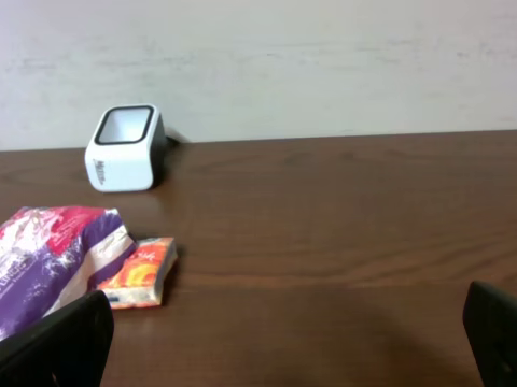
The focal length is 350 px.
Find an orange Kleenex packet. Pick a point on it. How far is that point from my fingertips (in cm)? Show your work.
Where the fingertips would meet: pixel (280, 320), depth ≈ 9.5 cm
Orange Kleenex packet: pixel (131, 289), depth ≈ 28.9 cm
Forward = object depth - fingertip depth = 28.9 - 9.5 = 19.4 cm
Right of the fingertips ≈ -12.4 cm
Down from the fingertips ≈ 4.7 cm
Total distance = sqrt(forward^2 + right^2 + down^2) = sqrt(19.4^2 + (-12.4)^2 + 4.7^2) = 23.5 cm
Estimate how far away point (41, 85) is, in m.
0.566
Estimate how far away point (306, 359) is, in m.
0.258
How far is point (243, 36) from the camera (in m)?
0.525
